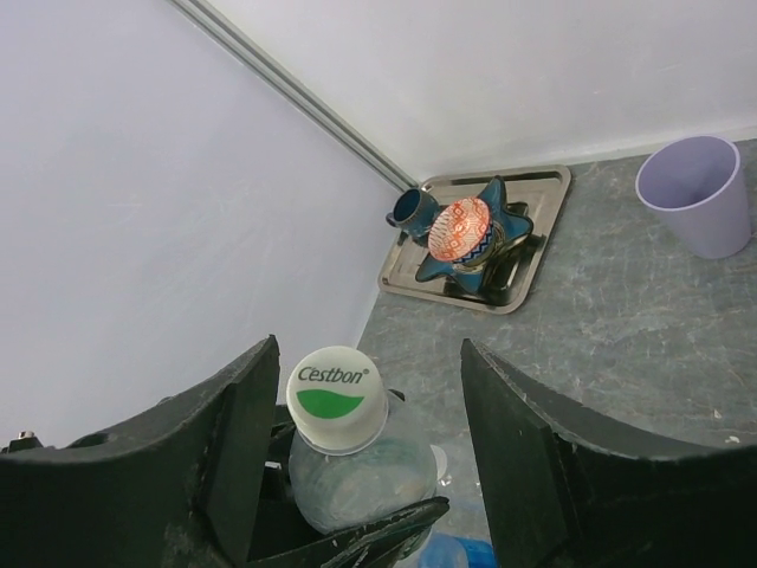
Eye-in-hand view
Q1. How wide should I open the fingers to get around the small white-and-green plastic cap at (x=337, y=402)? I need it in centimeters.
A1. 3.2 centimeters.

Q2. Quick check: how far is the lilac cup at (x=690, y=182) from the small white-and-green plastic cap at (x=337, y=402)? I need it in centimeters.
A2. 51.1 centimeters.

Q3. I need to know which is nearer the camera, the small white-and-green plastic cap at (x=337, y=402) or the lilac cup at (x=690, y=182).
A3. The small white-and-green plastic cap.

